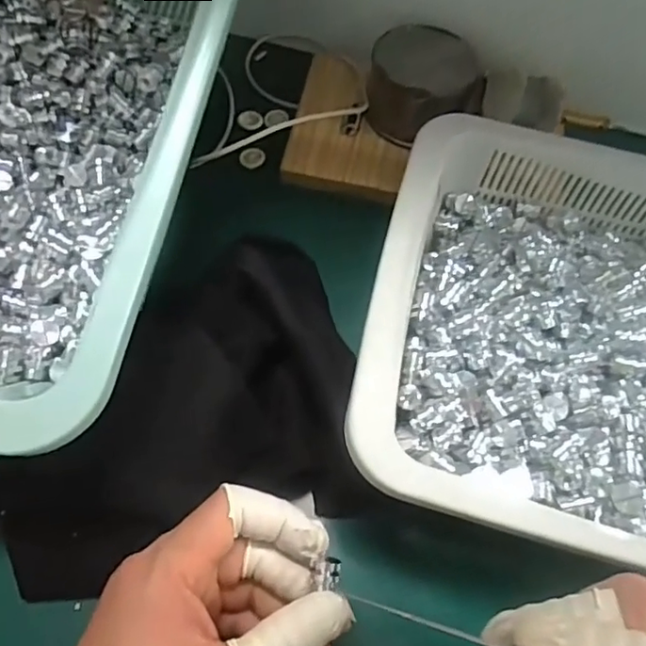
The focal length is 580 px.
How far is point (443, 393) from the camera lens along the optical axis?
0.292 m

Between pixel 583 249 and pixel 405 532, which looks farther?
pixel 583 249

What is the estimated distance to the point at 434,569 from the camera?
0.323 metres

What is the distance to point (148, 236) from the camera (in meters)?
0.253

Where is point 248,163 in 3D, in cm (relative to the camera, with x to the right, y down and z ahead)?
(-5.7, -12.1, 43.9)

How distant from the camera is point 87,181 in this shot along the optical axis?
1.123ft

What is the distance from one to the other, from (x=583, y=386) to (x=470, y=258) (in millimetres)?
99

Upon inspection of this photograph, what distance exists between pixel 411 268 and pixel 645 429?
14.2 centimetres

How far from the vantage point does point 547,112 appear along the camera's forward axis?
40.5 centimetres

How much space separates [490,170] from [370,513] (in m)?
0.227

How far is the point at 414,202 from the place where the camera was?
0.324 meters

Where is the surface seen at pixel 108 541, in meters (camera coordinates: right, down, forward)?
(-0.110, 0.113, 0.298)

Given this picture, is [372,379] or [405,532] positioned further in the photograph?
[405,532]

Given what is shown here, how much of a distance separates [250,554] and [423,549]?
118 millimetres

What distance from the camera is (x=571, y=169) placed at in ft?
1.188

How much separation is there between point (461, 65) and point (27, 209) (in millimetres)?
307

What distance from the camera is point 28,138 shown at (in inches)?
14.00

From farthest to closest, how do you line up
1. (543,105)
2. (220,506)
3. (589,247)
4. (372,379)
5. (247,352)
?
1. (543,105)
2. (589,247)
3. (247,352)
4. (372,379)
5. (220,506)

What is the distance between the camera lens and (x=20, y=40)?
37.3cm

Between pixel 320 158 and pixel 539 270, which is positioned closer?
pixel 539 270

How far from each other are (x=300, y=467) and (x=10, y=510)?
149mm

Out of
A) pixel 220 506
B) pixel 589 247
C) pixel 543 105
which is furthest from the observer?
pixel 543 105

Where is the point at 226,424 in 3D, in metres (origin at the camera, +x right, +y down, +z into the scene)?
(-0.053, 0.056, 0.318)
